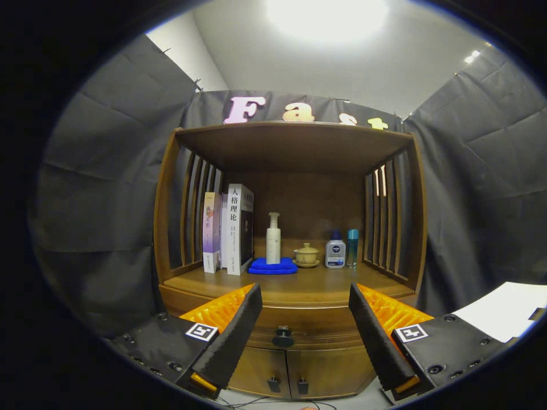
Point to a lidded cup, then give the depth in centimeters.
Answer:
(307, 255), 53.3 centimeters

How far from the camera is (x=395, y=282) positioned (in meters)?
0.331

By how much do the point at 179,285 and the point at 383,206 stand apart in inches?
22.35

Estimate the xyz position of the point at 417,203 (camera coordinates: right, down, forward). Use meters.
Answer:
(0.267, -0.006, 0.275)

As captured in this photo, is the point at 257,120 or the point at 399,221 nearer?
the point at 399,221

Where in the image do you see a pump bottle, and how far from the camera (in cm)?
[273,239], 54.6 cm

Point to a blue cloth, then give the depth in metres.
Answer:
(272, 266), 0.481 metres

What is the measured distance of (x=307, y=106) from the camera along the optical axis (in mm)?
1357

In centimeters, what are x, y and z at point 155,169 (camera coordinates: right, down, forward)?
(-67.7, -23.0, 88.1)

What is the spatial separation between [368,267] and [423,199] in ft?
1.120

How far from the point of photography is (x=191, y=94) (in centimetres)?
116.0

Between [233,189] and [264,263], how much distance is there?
0.820 feet

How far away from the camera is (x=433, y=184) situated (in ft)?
2.750

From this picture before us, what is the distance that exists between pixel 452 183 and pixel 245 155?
1094 mm

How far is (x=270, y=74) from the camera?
2.159 m

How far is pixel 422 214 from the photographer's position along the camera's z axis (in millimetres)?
256

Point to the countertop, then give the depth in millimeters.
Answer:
(311,288), 365 millimeters

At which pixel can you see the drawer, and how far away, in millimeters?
[307, 331], 260 millimeters

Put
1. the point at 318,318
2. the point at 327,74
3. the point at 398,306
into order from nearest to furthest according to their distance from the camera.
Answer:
the point at 398,306 < the point at 318,318 < the point at 327,74

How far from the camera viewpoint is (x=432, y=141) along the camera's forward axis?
2.881 feet

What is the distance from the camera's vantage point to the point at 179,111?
3.532ft
